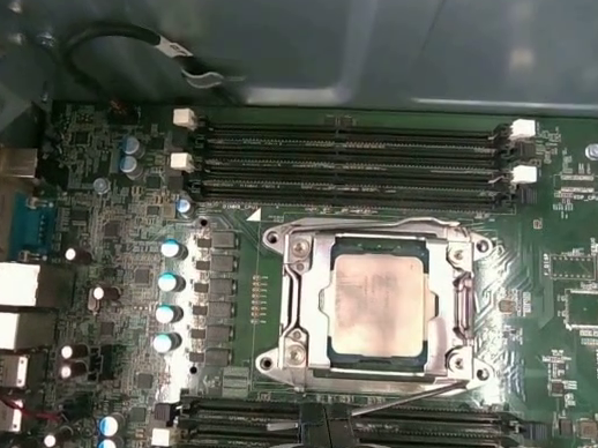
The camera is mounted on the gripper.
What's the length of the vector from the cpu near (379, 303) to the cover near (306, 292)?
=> 0.031 m.
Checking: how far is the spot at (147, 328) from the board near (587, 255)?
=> 0.199 m.
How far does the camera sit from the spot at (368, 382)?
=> 0.194 m.
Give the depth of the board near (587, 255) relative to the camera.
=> 0.204 m.
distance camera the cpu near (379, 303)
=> 0.194 m.
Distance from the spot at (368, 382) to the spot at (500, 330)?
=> 0.062 m.
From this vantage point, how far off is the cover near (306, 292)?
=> 0.198 m.
